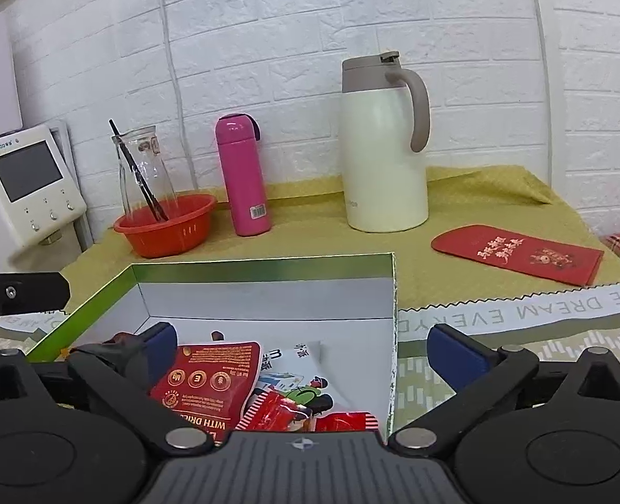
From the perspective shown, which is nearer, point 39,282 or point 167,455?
point 167,455

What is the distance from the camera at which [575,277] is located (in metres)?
0.355

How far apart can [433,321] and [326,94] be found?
0.441m

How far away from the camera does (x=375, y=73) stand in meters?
0.502

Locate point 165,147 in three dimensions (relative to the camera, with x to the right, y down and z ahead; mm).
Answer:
(-281, -202, 706)

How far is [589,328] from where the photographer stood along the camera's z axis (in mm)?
281

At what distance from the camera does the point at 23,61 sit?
65.9cm

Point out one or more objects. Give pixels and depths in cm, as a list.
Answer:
- white printed packet (302, 365): 28.1 cm
- red nut packet (208, 381): 26.0 cm
- open green-rimmed box (260, 266): 36.6 cm

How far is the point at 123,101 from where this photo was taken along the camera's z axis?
2.221 ft

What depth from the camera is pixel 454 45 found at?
0.557 m

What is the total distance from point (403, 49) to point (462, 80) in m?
0.112

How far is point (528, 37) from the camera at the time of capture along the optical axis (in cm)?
52.4

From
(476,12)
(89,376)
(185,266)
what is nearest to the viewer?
(89,376)

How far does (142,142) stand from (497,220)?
57.4 centimetres

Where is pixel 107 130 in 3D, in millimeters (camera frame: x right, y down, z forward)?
(-422, -248, 707)

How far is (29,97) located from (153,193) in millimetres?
485

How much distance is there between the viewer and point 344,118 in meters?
0.559

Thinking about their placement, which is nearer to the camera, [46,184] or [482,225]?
[482,225]
